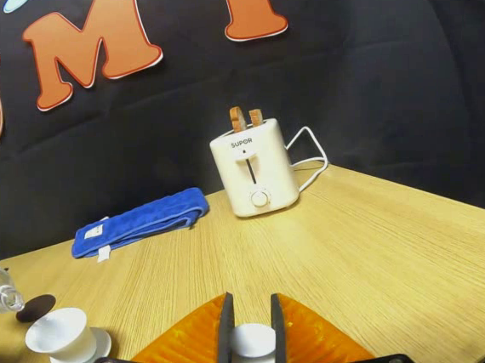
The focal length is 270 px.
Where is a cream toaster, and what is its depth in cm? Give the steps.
Position in the image: (255, 167)
Edges: (218, 173), (285, 149)
Apparent size = sqrt((285 - 218)^2 + (173 - 149)^2) = 71 px
Physical size ≈ 12.2 cm
Distance = focal length * physical size / apparent size = 270 * 12.2 / 71 = 46.4 cm
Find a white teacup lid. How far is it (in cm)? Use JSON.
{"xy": [253, 362], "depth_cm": 8.1}
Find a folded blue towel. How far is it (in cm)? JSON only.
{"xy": [139, 221], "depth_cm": 58.5}
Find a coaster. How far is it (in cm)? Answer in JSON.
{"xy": [35, 306], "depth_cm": 29.7}
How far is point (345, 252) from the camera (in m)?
0.268
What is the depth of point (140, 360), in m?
0.071
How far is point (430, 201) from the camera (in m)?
0.300
